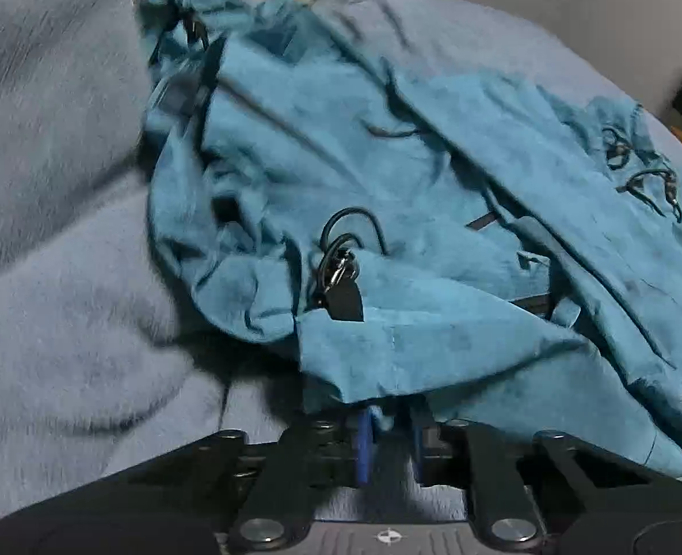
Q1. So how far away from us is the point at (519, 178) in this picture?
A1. approximately 452mm

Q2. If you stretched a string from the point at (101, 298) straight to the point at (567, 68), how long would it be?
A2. approximately 1074mm

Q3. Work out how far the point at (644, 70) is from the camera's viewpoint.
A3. approximately 1651mm

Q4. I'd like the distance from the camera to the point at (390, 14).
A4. approximately 609mm

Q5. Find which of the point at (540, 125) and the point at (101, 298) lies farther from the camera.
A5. the point at (540, 125)

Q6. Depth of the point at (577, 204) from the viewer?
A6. approximately 456mm

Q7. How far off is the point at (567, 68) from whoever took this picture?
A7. approximately 852mm

